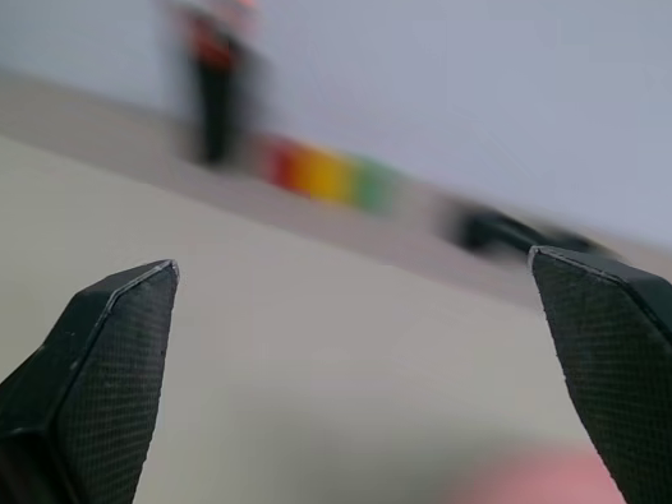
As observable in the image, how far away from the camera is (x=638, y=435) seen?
72mm

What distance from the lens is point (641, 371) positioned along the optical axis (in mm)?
71

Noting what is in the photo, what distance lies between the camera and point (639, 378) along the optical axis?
2.82 inches

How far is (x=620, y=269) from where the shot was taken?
8.2 centimetres

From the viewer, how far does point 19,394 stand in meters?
0.057

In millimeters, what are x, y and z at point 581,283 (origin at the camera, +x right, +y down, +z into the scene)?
(41, 5, 87)

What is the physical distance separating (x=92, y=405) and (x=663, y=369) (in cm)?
7.3

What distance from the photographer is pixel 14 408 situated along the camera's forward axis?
0.055 meters

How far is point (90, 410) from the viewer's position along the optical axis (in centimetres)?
6.2

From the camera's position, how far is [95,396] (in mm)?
63

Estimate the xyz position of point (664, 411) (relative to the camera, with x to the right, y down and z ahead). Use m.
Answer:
(0.042, 0.021, 0.067)

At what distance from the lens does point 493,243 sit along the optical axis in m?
0.467

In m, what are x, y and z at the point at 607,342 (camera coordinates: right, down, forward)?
(0.041, 0.014, 0.079)
